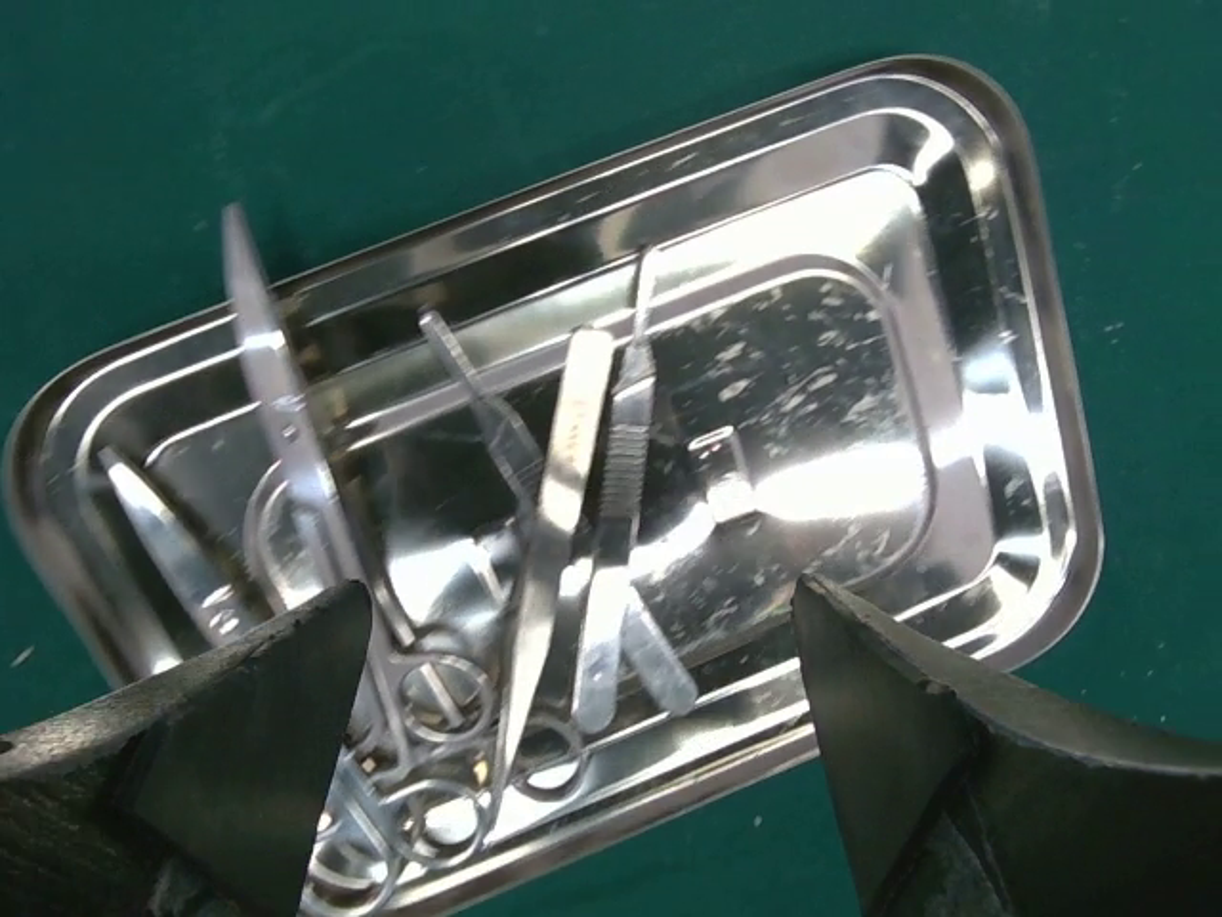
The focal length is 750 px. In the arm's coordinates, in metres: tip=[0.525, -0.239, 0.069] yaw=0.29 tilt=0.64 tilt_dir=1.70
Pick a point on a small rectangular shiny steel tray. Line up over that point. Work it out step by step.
Small rectangular shiny steel tray: at (867, 415)
Where the gripper would land: (568, 528)
Gap right in the picture ≈ 0.078 m
Gap up in the picture ≈ 0.028 m
Picture right, in the arm's axes = (cos(yaw), sin(yaw)) = (cos(0.29), sin(0.29)) = (0.958, 0.286)
Picture up, in the arm's axes = (-sin(yaw), cos(yaw)) = (-0.286, 0.958)
Move = gap right × picture right + gap up × picture up = 0.078 × (0.958, 0.286) + 0.028 × (-0.286, 0.958) = (0.067, 0.049) m
Target = tip + move = (0.525, -0.239) + (0.067, 0.049) = (0.592, -0.190) m
Length of the move = √(0.067² + 0.049²) = 0.083 m
Already lined up (within 0.02 m)? 0.083 ≥ 0.02, so no
